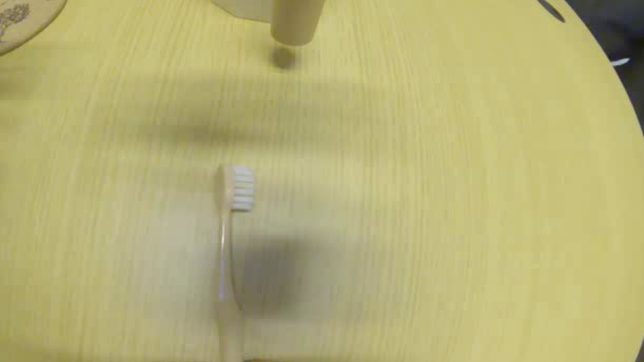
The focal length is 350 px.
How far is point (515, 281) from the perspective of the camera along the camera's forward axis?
18.0 cm

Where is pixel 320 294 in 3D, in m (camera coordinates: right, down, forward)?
(0.001, 0.058, 0.147)

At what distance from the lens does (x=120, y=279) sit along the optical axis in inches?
4.90

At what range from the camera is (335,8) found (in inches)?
8.25

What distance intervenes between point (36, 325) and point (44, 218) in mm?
63

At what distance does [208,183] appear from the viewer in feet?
0.489

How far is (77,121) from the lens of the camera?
0.140 metres

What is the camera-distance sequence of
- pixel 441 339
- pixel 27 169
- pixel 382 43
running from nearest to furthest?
pixel 27 169
pixel 441 339
pixel 382 43

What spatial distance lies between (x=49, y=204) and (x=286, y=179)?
11.9 cm

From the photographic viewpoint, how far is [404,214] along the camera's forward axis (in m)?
0.170

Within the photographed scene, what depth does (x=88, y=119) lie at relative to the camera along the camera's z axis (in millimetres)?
142

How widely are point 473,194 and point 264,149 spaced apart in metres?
0.123

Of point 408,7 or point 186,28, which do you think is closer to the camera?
point 186,28

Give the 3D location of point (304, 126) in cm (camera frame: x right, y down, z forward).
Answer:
(-0.8, -3.1, 17.1)

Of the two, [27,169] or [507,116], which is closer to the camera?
[27,169]

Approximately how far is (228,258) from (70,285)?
78 millimetres

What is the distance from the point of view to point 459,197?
7.22 inches

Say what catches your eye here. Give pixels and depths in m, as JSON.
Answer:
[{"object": "round desktop", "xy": [460, 252], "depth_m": 0.173}, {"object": "toothbrush", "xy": [231, 329], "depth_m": 0.130}]
